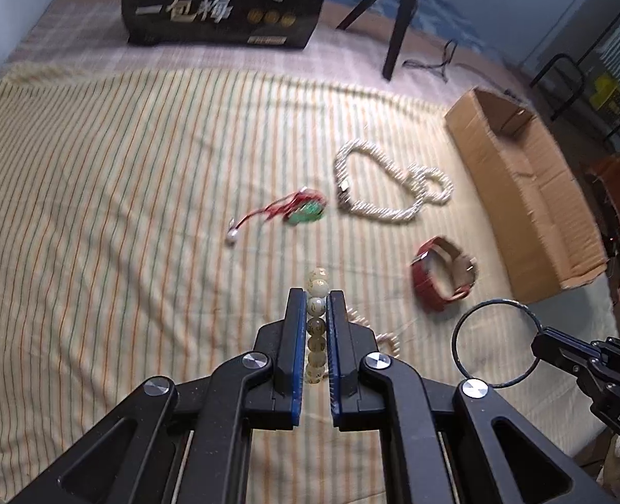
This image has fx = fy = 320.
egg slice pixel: egg slice not found
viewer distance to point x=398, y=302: 24.6 cm
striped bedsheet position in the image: x=108, y=203
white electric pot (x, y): not found
